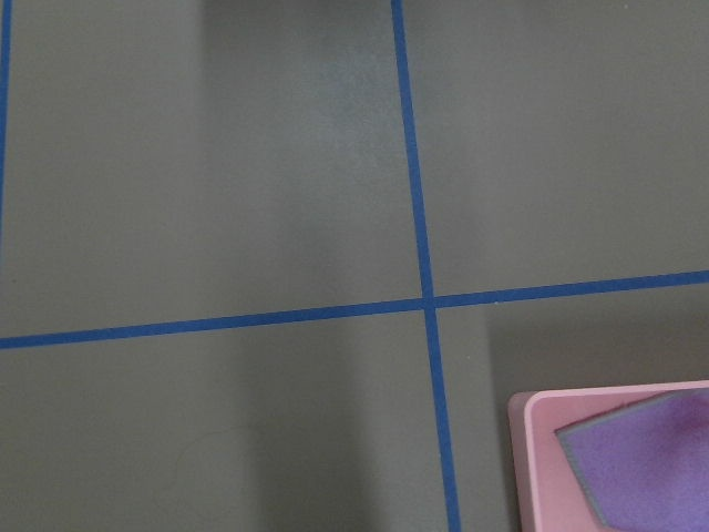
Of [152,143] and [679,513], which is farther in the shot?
[152,143]

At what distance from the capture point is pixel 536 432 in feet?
1.367

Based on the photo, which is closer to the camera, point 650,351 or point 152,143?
point 650,351

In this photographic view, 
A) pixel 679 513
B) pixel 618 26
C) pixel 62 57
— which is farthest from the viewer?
pixel 62 57

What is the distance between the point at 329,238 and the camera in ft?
1.513

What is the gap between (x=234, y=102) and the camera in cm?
49.2

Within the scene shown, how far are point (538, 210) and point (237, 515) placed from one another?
365mm

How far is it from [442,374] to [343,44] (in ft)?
1.052

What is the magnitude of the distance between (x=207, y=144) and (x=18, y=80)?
0.217 m

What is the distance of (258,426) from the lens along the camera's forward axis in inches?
17.15

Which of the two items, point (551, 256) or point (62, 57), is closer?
point (551, 256)

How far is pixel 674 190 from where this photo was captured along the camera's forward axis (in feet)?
1.450

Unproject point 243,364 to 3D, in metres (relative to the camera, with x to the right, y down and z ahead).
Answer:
(-0.098, 0.087, 0.447)

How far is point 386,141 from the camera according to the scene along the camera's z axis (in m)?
0.472

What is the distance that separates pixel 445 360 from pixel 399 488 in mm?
110

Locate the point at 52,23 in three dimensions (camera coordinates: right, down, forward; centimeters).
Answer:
(-31.2, -24.8, 52.5)

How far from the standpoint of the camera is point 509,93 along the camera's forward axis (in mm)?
470

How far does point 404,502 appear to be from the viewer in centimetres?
41.7

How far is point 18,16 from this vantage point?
1.740ft

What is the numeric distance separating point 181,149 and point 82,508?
0.331m

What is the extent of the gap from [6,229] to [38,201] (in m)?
0.041

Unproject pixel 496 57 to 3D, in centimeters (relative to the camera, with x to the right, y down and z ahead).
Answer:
(13.1, -19.3, 47.6)

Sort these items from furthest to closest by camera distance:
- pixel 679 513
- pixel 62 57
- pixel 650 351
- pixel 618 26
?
pixel 62 57 → pixel 618 26 → pixel 650 351 → pixel 679 513
